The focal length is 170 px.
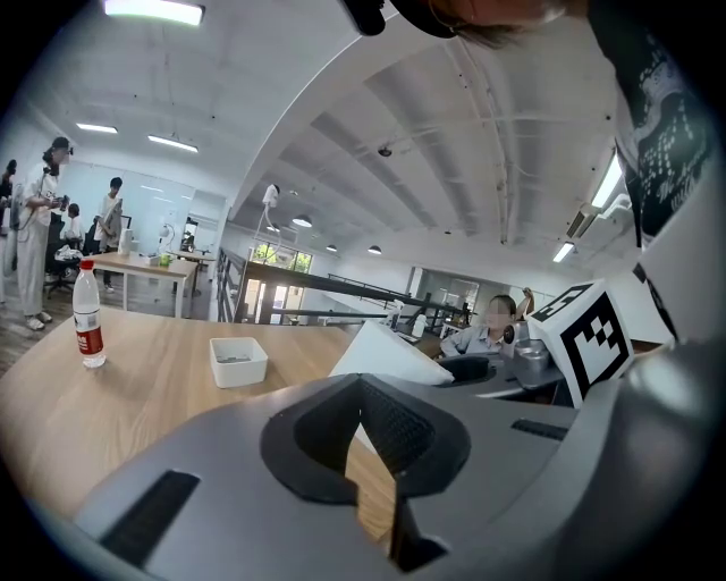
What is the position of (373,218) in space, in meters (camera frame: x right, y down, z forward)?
(0.477, -2.419, 5.552)

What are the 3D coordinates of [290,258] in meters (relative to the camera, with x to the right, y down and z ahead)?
(-2.306, -1.055, 5.472)

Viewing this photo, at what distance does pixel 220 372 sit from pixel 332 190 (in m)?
5.037

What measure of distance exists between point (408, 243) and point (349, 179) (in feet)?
9.989

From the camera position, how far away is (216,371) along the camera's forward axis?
0.283 meters

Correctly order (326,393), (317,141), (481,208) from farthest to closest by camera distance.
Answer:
(481,208), (317,141), (326,393)

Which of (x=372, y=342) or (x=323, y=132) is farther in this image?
(x=323, y=132)

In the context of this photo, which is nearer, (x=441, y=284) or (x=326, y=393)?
(x=326, y=393)

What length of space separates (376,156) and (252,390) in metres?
3.898

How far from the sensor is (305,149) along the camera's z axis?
2922 mm

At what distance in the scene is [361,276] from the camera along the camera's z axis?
6346mm

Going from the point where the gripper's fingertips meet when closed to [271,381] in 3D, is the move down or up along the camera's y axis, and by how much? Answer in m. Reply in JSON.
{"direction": "down", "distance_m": 0.182}

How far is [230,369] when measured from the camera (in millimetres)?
296

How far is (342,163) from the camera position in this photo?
328.5 cm

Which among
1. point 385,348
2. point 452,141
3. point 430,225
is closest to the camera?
point 385,348

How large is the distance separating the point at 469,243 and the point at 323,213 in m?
5.028

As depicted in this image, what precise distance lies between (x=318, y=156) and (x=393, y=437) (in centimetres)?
434.0

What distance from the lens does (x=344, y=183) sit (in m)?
3.995

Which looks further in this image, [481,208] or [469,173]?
[481,208]

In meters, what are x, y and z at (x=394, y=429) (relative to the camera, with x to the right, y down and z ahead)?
(0.017, 0.068, 0.069)

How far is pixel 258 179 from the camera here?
2.062 meters

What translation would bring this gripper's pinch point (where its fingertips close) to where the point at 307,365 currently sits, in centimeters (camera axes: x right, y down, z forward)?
(-17.2, 19.0, 39.6)

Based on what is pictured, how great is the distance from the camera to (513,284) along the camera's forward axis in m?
3.941

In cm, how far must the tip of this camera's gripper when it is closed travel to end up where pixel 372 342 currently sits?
4.3

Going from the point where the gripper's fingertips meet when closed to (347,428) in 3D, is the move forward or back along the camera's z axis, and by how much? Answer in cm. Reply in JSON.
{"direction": "back", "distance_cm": 2.7}

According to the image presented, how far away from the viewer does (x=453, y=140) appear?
1.945 metres

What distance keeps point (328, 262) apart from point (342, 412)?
20.290 ft
